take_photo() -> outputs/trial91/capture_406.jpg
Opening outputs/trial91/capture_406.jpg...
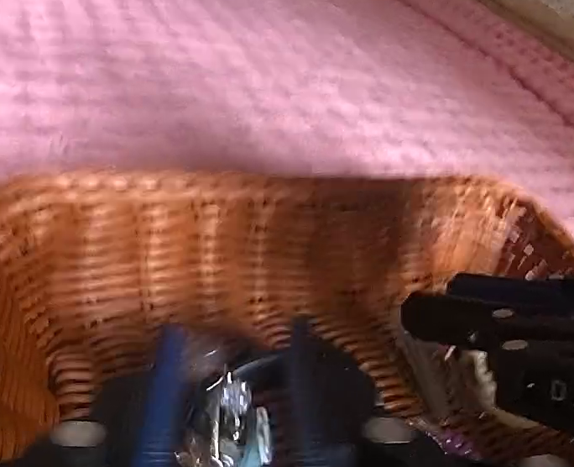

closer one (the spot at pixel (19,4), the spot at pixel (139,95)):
the spot at pixel (139,95)
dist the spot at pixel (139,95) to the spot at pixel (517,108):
50 cm
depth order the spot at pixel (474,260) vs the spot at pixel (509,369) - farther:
the spot at pixel (474,260)
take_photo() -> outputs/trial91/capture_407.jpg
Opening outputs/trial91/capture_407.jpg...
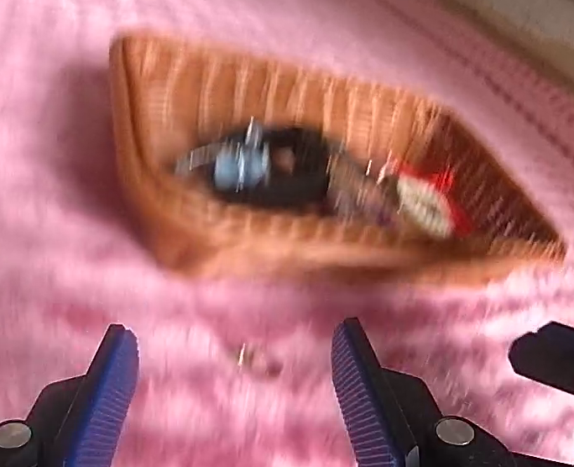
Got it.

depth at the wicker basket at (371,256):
23 cm
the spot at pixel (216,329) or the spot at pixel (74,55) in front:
the spot at pixel (216,329)
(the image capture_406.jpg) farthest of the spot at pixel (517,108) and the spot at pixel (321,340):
the spot at pixel (517,108)
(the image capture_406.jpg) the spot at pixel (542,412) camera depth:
11 cm
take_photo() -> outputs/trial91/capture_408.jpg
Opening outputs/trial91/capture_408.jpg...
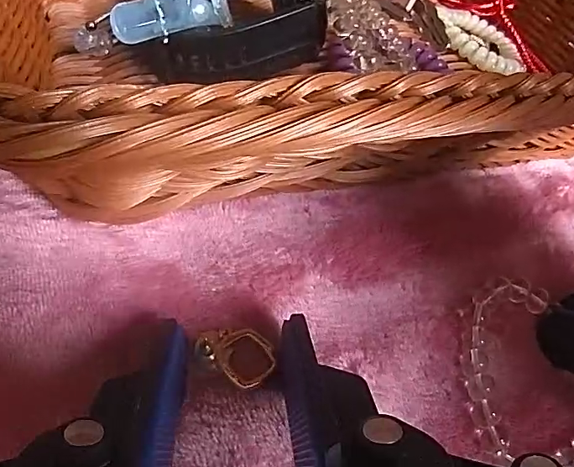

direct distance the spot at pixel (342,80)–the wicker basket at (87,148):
5 cm
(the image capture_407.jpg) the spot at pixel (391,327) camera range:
28 cm
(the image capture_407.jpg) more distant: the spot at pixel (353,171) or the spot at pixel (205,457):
the spot at pixel (353,171)
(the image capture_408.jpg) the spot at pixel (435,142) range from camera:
15 cm
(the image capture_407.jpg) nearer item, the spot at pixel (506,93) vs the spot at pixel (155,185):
the spot at pixel (155,185)
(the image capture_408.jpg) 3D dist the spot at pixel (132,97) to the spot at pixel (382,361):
9 cm
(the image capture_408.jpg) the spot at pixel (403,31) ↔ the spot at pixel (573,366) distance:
16 cm
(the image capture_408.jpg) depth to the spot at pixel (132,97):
8 cm
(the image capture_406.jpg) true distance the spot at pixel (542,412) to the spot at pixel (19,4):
51 cm
